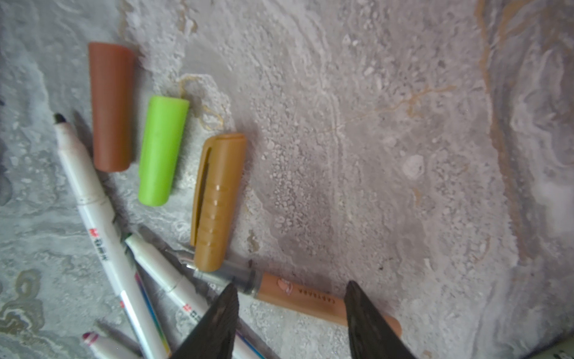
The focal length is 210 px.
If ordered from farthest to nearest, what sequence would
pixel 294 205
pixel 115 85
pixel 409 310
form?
pixel 409 310 → pixel 294 205 → pixel 115 85

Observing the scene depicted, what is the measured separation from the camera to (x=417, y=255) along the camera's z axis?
0.353ft

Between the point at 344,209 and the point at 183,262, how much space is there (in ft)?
0.27

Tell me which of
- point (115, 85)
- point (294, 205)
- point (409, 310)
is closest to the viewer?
point (115, 85)

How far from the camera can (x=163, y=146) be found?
0.08 meters

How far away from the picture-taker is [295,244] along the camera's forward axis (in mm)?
103

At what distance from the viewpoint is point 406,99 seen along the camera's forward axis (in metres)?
0.08

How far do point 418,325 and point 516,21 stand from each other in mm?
145

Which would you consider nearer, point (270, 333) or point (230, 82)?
point (230, 82)

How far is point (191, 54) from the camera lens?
7.7 cm

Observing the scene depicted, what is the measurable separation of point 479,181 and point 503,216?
2.6 centimetres

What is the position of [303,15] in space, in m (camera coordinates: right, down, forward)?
(0.006, -0.056, 0.074)

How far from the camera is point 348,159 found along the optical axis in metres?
0.09

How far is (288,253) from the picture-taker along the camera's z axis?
0.343ft

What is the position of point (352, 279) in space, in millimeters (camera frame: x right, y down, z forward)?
(36, 50, 111)

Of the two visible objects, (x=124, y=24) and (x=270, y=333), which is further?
(x=270, y=333)

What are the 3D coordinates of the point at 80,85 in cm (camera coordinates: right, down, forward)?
(-7.9, -3.3, 7.9)

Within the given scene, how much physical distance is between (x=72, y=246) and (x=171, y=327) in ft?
0.21

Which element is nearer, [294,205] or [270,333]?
[294,205]

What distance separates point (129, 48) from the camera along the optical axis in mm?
71

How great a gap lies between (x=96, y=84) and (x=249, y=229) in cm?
7.7

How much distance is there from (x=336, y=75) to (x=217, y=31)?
1.83 inches

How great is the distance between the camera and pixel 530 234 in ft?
0.35
